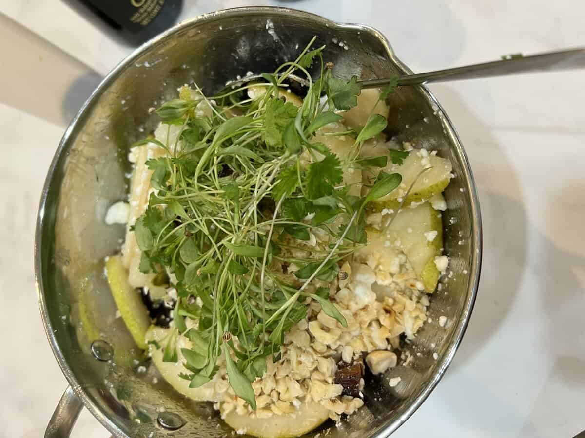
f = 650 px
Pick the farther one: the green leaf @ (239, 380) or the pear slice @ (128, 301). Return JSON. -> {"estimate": "pear slice"}
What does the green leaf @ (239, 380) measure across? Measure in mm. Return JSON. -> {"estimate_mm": 7}
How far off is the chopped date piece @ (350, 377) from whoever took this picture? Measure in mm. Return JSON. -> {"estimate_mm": 276}
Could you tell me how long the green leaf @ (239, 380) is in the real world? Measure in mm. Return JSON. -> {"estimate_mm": 28}
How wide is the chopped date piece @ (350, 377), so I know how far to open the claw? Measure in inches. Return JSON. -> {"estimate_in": 0.5}
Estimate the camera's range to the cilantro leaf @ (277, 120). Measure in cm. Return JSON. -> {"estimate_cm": 24.5}
